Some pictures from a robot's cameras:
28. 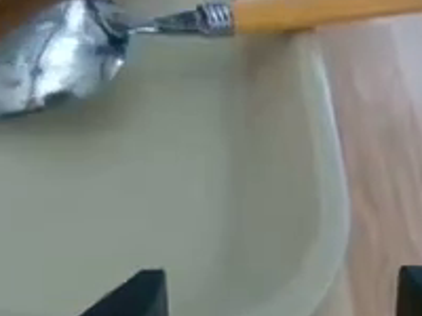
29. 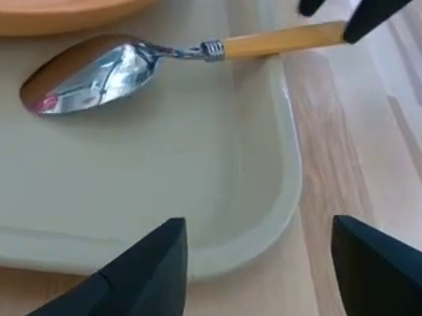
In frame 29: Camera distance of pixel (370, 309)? About 8.4 cm
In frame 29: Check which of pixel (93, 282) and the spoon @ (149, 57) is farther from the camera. The spoon @ (149, 57)
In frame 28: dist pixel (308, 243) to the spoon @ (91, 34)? About 8.9 cm
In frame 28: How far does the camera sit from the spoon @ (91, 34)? About 20.6 cm
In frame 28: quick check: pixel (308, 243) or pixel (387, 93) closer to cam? Pixel (308, 243)
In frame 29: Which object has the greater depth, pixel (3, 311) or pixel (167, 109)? Pixel (167, 109)
